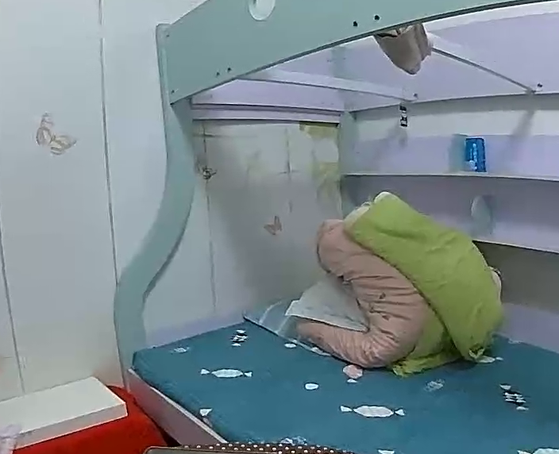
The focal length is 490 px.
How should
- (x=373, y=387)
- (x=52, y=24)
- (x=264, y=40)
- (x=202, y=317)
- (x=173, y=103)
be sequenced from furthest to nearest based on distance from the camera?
1. (x=202, y=317)
2. (x=173, y=103)
3. (x=52, y=24)
4. (x=373, y=387)
5. (x=264, y=40)

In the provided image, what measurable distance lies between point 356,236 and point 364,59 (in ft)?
3.27

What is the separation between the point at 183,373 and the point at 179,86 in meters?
0.99

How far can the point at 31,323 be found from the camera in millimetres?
1481

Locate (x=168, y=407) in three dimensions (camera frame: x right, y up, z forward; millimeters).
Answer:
(-333, -545, 1390)

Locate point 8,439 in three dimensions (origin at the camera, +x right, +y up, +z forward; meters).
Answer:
(-0.766, -0.579, 1.139)

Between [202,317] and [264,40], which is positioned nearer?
[264,40]

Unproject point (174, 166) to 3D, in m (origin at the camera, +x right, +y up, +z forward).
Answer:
(-0.380, 0.232, 1.789)

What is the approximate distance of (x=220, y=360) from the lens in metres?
1.61

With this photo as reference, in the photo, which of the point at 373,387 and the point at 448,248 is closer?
the point at 373,387

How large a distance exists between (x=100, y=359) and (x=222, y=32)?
3.940 ft

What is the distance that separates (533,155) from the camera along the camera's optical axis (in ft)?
5.33

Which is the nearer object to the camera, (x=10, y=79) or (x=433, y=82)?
(x=10, y=79)

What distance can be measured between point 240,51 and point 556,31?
112.6 cm

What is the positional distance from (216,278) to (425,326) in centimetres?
85.4

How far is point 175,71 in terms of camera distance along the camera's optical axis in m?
1.68

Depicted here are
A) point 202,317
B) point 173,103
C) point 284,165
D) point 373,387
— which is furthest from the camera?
point 284,165

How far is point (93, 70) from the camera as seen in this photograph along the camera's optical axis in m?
1.60

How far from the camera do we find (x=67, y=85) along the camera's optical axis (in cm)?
154.5

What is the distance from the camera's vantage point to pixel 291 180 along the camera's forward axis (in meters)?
2.15

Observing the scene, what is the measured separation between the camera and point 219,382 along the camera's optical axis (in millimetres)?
1448

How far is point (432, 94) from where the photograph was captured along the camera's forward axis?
1.94m

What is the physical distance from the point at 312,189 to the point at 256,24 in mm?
1033
